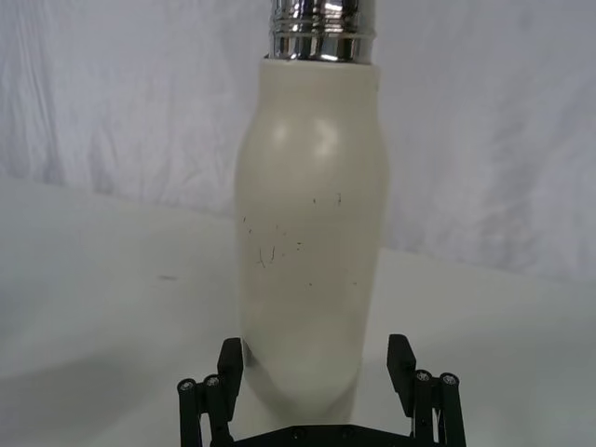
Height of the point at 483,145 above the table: 13 centimetres.
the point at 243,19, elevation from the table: 26 centimetres.
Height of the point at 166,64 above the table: 20 centimetres.
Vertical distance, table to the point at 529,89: 20 centimetres.
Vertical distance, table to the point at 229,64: 20 centimetres.
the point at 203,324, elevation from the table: 0 centimetres.
